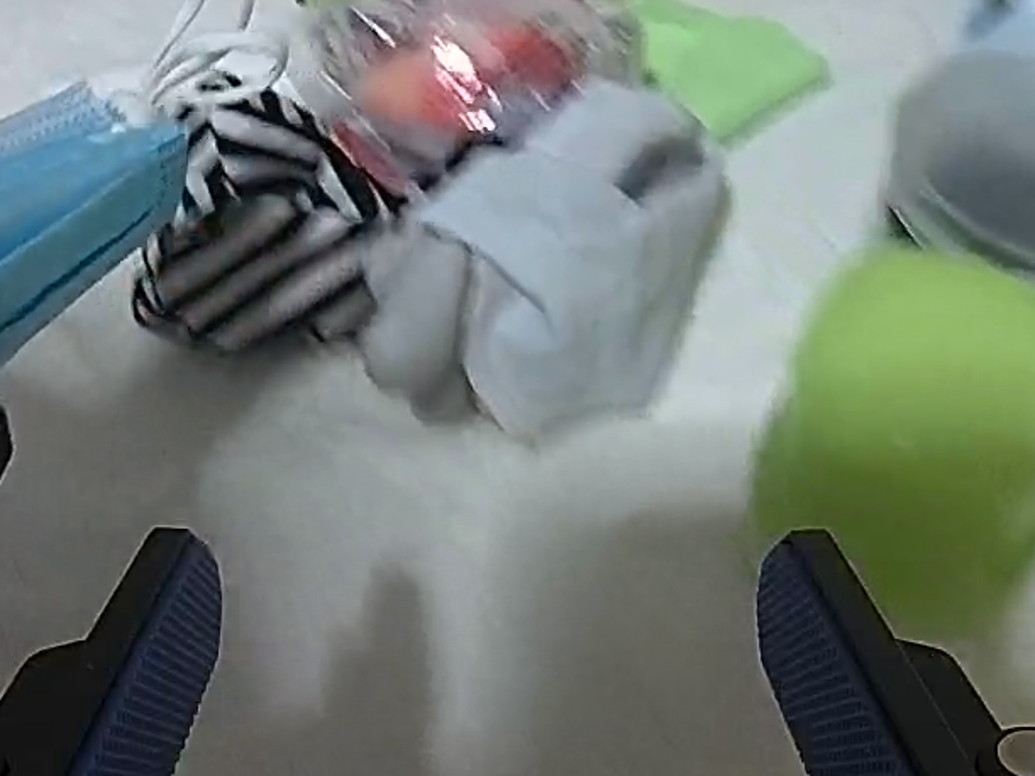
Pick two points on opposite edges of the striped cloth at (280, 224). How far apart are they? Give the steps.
Real span: about 5.3 cm
Edges: (231, 351), (319, 126)
Apparent span = sqrt((319 - 231)^2 + (351 - 126)^2) = 242 px
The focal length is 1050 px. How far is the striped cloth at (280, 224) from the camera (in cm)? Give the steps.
Depth = focal length * real span / apparent span = 1050 * 5.3 / 242 = 23.0 cm
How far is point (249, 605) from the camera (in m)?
0.196
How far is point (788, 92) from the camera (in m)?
0.291
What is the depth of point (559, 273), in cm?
19.2
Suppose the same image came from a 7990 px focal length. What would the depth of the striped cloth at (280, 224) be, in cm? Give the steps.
Depth = focal length * real span / apparent span = 7990 * 5.3 / 242 = 175.0 cm
